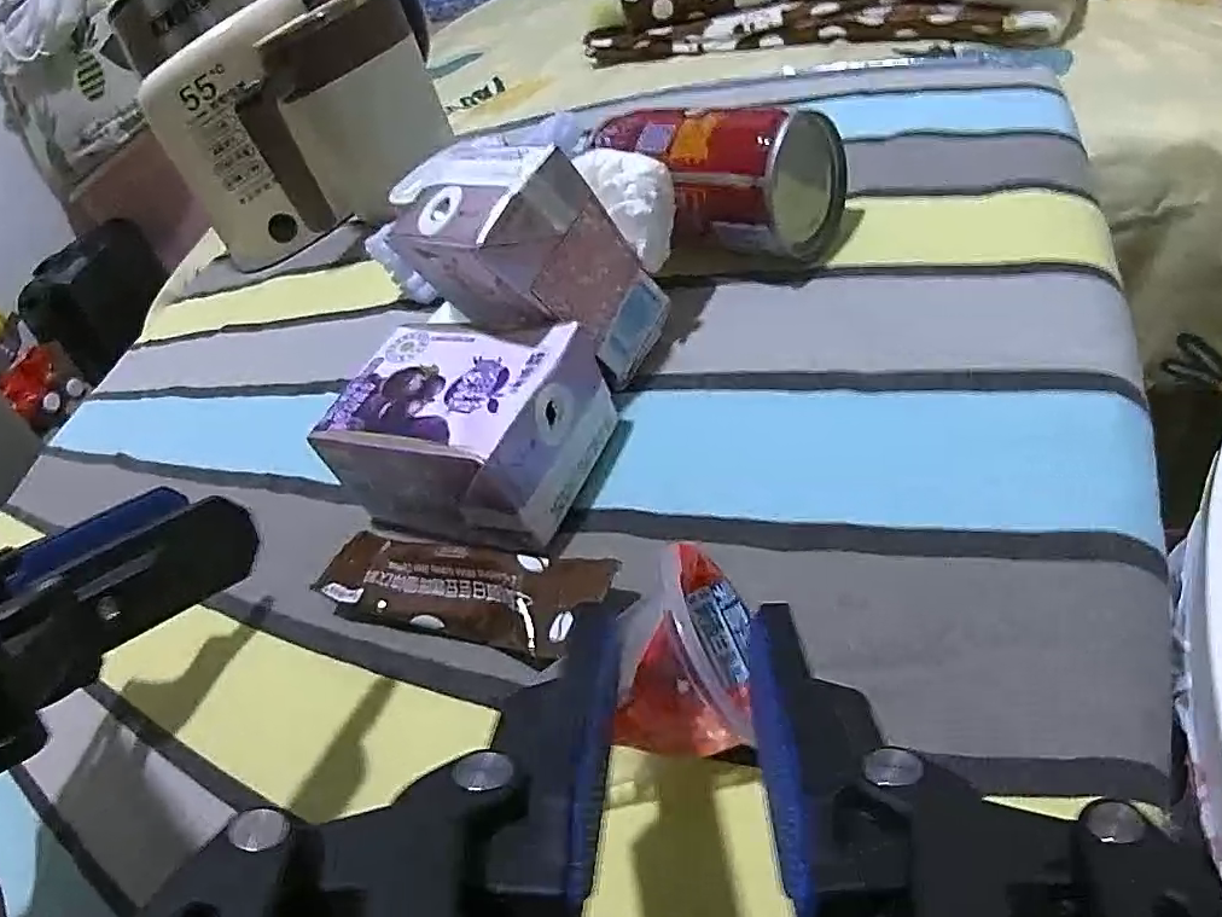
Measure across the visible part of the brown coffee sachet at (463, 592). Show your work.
Actual span ≈ 2.3 cm
Opposite edges: (458, 641), (469, 547)
Apparent span = sqrt((469 - 458)^2 + (641 - 547)^2) = 95 px
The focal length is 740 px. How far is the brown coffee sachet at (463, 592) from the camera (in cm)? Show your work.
Depth = focal length * actual span / apparent span = 740 * 2.3 / 95 = 17.9 cm
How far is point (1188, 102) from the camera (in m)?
0.388
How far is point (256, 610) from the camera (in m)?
0.204
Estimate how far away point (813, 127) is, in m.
0.220
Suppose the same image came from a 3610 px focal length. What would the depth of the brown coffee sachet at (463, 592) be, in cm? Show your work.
Depth = focal length * actual span / apparent span = 3610 * 2.3 / 95 = 87.4 cm
